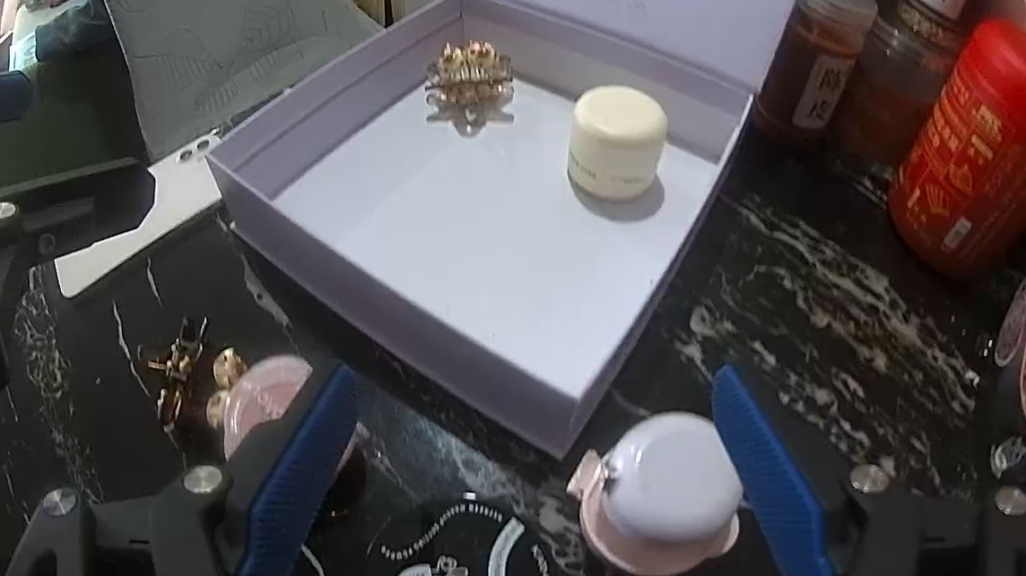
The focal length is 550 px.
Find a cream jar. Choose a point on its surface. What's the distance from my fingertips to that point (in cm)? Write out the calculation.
Where the fingertips would meet: pixel (539, 369), depth ≈ 12.9 cm
Cream jar: pixel (618, 144), depth ≈ 28.8 cm
Forward = object depth - fingertip depth = 28.8 - 12.9 = 15.9 cm
Right of the fingertips ≈ 4.3 cm
Down from the fingertips ≈ -7.5 cm
Total distance = √(forward² + right² + down²) = √(15.9² + 4.3² + (-7.5)²) = 18.1 cm
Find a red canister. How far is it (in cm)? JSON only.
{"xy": [997, 153], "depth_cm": 22.9}
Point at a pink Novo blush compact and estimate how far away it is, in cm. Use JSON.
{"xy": [266, 395], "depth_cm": 19.8}
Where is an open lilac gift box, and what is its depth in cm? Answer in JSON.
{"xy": [630, 332], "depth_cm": 21.2}
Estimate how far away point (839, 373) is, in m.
0.252
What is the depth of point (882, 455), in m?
0.220
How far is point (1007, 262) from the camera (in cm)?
30.7
